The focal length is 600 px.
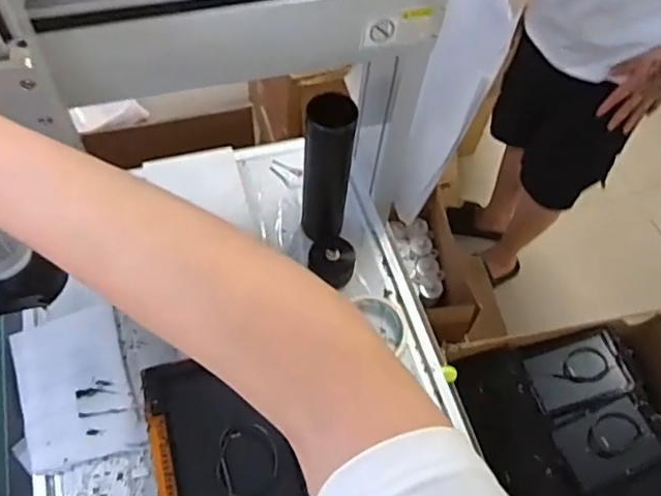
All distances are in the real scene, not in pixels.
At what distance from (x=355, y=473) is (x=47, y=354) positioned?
1.868ft

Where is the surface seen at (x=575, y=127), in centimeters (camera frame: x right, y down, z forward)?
(56.7, -27.7, 139.4)

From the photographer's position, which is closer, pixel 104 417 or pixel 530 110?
pixel 104 417

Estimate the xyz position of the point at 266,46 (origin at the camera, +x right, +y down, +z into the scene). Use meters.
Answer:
(-0.059, -0.184, 0.553)

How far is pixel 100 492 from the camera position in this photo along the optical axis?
62.4 cm

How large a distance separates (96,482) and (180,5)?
480mm

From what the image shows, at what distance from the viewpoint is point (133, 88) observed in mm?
536

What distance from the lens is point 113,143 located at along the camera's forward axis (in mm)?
1256

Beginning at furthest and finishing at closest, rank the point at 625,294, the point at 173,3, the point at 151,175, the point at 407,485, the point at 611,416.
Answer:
the point at 625,294 > the point at 611,416 > the point at 151,175 > the point at 173,3 > the point at 407,485

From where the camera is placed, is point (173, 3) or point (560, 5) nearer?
point (173, 3)

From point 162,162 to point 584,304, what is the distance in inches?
75.07

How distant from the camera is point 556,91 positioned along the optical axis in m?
1.390

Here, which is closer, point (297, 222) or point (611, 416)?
point (297, 222)

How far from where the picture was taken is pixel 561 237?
2.351 metres

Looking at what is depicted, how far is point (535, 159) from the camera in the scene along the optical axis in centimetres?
149.9

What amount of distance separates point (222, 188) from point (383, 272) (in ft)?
0.792

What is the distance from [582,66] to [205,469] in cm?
104.9

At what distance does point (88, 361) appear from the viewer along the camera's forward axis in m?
0.682

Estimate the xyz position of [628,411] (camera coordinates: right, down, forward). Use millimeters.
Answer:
(520, 285, 1040)

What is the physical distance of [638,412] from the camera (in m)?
1.036

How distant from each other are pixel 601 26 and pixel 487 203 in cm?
87.9

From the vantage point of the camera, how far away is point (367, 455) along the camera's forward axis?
229mm

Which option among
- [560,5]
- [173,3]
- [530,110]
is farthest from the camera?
[530,110]
